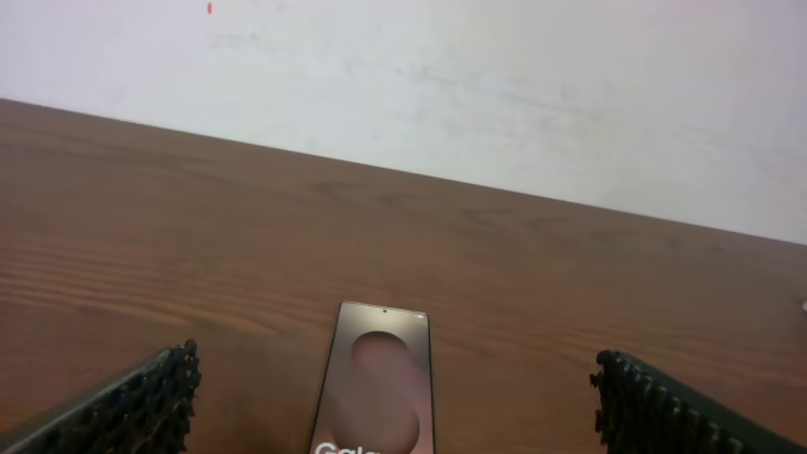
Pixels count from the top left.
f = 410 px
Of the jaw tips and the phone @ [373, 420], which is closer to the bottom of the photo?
the phone @ [373, 420]

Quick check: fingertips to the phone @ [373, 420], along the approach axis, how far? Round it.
5 inches

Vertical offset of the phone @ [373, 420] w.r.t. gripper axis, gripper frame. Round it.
down: 6 inches

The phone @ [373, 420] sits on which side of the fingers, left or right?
left

